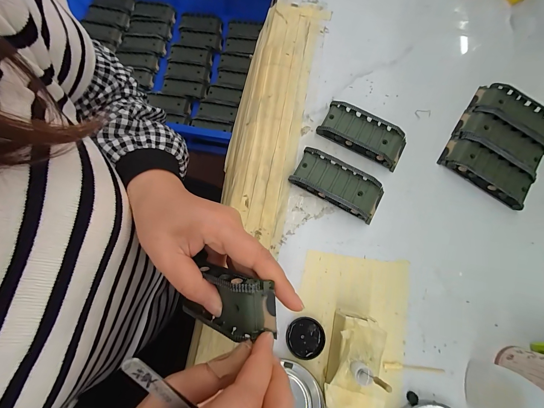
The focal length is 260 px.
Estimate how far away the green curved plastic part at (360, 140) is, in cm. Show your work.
Endpoints: (326, 115), (401, 153)
Real size ≈ 9.6 cm
Apparent size = √((401 − 326)² + (153 − 115)²) = 84 px
Depth = focal length × real size / apparent size = 260 × 9.6 / 84 = 29.7 cm
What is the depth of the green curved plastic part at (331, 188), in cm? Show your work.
Endpoints: (300, 161), (378, 204)
Real size ≈ 9.6 cm
Apparent size = √((378 − 300)² + (204 − 161)²) = 89 px
Depth = focal length × real size / apparent size = 260 × 9.6 / 89 = 28.0 cm
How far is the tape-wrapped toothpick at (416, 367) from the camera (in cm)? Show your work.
Endpoints: (382, 365), (442, 369)
Real size ≈ 5.6 cm
Apparent size = √((442 − 382)² + (369 − 365)²) = 60 px
Depth = focal length × real size / apparent size = 260 × 5.6 / 60 = 24.3 cm
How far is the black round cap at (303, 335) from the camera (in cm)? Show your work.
Endpoints: (305, 316), (305, 360)
Real size ≈ 4.2 cm
Apparent size = 360 − 316 = 44 px
Depth = focal length × real size / apparent size = 260 × 4.2 / 44 = 24.8 cm
